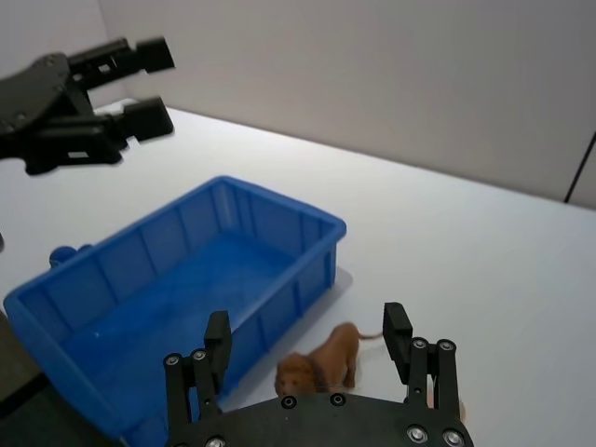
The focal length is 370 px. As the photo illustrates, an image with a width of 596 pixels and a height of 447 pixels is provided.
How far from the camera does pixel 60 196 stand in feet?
1.835

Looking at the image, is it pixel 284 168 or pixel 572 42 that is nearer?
pixel 572 42

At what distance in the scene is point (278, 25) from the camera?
0.578m

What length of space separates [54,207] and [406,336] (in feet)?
1.824

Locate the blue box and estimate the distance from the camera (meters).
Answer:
[280,199], 0.383 meters

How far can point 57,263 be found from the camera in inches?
14.75

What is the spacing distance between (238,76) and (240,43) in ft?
0.203

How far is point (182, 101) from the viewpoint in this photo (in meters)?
0.828

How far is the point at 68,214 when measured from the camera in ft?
1.689

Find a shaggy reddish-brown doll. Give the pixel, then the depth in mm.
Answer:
(318,364), 241 mm

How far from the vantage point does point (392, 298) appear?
1.172 feet

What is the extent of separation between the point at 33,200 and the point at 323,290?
0.474 m

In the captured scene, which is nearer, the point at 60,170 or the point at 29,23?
the point at 60,170

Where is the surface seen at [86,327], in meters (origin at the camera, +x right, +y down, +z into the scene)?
(-0.198, 0.098, 0.344)

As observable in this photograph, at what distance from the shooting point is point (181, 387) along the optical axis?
13.0 centimetres

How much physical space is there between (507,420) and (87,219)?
52.4 centimetres

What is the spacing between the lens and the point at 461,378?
0.289m

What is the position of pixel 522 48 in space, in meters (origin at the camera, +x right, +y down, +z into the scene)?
(0.251, -0.194, 0.403)

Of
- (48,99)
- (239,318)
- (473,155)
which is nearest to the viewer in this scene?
(48,99)
